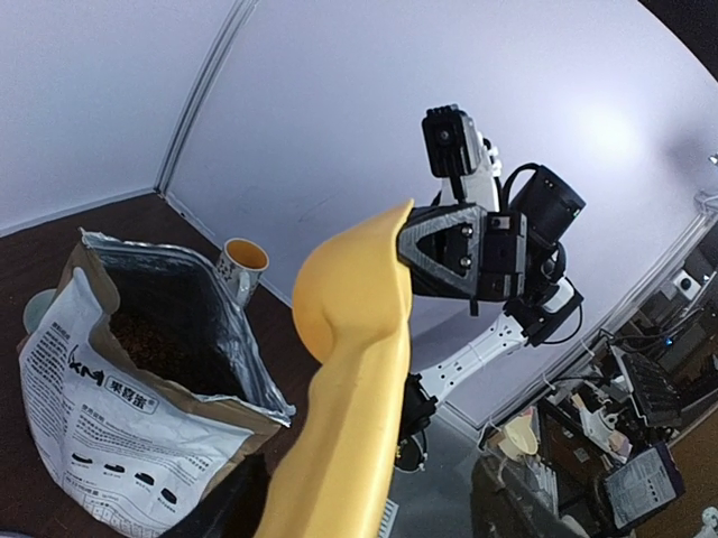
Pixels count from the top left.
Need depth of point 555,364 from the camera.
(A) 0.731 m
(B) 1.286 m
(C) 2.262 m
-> (A)
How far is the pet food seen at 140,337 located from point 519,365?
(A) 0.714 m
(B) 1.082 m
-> (A)
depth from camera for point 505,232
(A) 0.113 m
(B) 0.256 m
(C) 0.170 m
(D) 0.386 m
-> (B)
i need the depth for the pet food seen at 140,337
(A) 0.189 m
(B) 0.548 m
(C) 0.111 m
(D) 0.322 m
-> (D)
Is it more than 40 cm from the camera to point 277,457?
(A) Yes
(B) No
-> (A)
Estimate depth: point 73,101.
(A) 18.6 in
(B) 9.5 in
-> (A)
